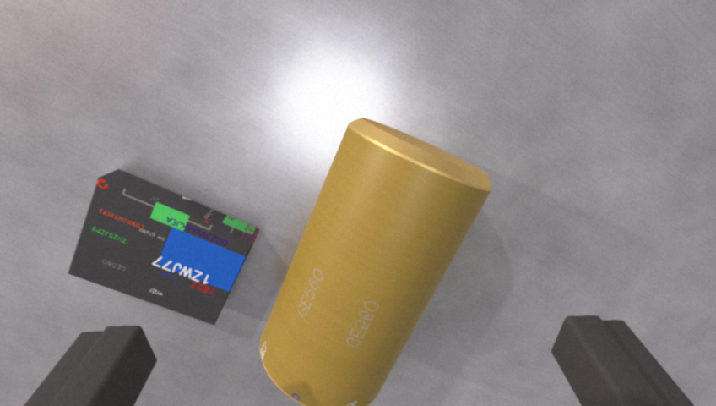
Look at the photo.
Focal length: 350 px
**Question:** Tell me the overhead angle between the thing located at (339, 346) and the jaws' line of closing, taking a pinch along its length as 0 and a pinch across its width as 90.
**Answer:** 66 deg

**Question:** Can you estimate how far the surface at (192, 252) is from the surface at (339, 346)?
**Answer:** 8.7 cm

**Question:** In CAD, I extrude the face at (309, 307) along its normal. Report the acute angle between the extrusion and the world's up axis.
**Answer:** 43 deg

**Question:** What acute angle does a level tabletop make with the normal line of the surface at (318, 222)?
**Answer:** 23 deg

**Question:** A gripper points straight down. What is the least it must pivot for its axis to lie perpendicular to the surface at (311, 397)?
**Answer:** 13 deg

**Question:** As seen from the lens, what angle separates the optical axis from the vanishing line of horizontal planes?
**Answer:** 70 deg

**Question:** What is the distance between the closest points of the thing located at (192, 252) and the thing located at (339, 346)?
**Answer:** 2.2 cm

